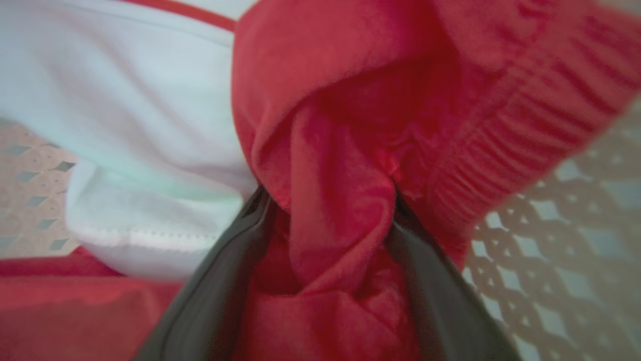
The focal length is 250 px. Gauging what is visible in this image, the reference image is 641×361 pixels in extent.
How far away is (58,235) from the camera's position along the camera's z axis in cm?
10.8

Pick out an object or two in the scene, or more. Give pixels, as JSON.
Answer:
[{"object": "white panel", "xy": [124, 126]}]
